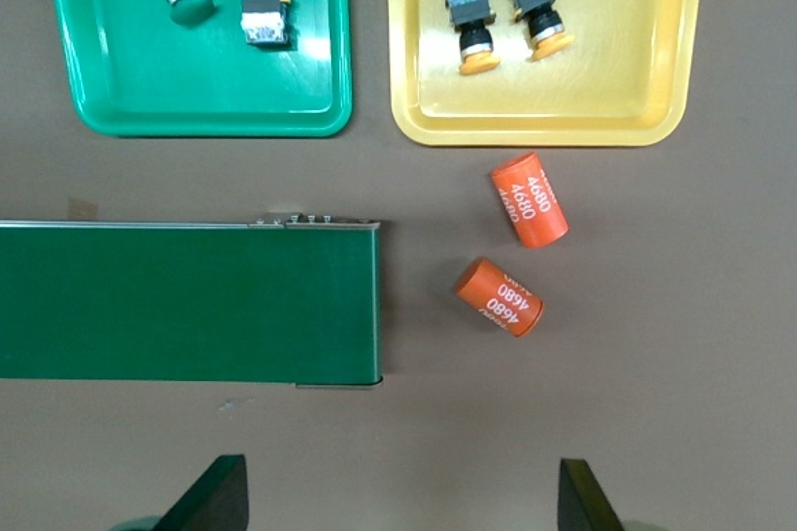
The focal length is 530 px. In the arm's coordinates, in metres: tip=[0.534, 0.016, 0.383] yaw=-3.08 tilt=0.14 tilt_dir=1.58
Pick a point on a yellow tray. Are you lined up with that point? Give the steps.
Yellow tray: pixel (614, 90)
Spot straight below the gripper: (430, 240)
Gap right in the image ≈ 0.175 m
Gap up in the image ≈ 0.142 m
Image right, in the arm's axes = (cos(yaw), sin(yaw)) = (cos(-3.08), sin(-3.08)) = (-0.998, -0.062)
Image up, in the arm's axes = (-sin(yaw), cos(yaw)) = (0.062, -0.998)
Move = gap right × image right + gap up × image up = 0.175 × (-0.998, -0.062) + 0.142 × (0.062, -0.998) = (-0.166, -0.153) m
Goal = tip + move = (0.534, 0.016) + (-0.166, -0.153) = (0.368, -0.137) m
Length of the move = √((-0.166)² + (-0.153)²) = 0.226 m
Lined up (within 0.02 m)? 0.226 ≥ 0.02, so no
